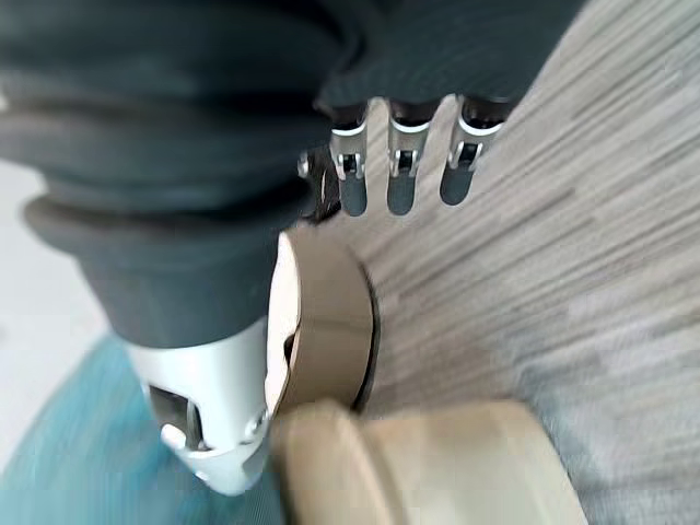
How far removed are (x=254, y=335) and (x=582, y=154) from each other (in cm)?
72.3

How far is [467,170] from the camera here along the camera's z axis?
0.167m

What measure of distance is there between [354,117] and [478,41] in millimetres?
56

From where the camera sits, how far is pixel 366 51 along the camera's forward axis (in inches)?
2.34

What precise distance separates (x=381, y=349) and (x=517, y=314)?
312 millimetres

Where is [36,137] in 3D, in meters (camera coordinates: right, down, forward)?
(-0.033, -0.016, 0.038)

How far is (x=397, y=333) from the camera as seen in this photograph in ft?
2.604

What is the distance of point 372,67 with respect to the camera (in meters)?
0.065

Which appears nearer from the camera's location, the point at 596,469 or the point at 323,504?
the point at 323,504

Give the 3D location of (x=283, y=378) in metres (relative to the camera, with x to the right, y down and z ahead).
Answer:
(-0.092, 0.183, 0.629)

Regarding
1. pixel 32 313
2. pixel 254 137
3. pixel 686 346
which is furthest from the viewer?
pixel 32 313

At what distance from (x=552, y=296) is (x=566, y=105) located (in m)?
0.356

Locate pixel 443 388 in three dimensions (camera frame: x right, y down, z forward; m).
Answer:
(0.221, 0.221, 0.692)

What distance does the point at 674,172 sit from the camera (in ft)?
1.655

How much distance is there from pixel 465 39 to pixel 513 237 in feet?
2.196

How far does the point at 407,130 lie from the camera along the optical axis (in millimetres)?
132

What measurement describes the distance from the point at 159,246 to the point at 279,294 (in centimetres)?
64.0

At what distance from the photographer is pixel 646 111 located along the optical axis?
0.541 m

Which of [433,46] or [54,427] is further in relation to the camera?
[54,427]

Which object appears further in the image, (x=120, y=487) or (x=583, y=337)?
(x=583, y=337)

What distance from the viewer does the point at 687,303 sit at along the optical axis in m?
0.470

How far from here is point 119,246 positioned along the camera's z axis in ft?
0.150

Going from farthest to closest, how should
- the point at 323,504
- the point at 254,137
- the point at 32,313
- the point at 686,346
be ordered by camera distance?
the point at 32,313
the point at 686,346
the point at 323,504
the point at 254,137
